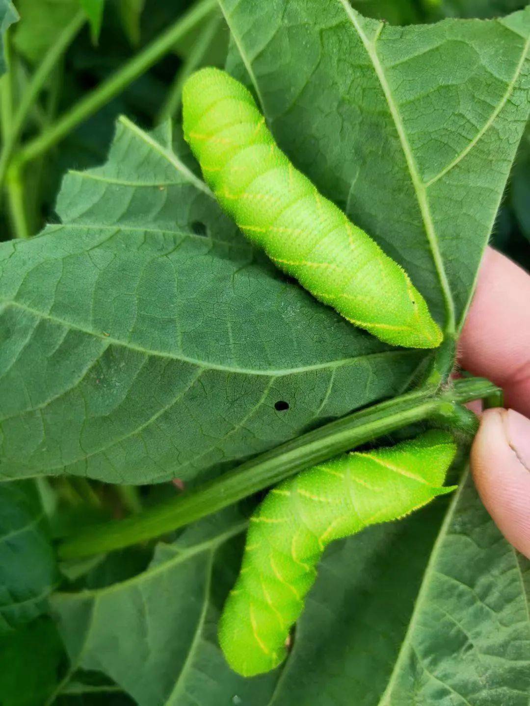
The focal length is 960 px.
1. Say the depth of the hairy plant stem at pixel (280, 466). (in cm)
approximately 17.2 centimeters
